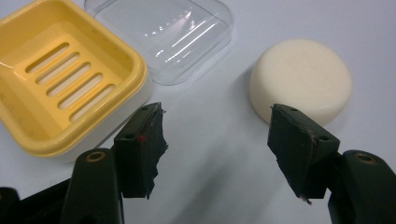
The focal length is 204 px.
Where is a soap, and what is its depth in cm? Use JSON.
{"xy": [302, 81], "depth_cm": 12.9}
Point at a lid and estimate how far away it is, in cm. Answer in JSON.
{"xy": [163, 32], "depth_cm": 20.0}
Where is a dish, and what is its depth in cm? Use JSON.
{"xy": [61, 88], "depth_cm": 16.6}
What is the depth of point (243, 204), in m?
0.134
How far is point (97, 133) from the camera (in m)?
0.135
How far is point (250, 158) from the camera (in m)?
0.147
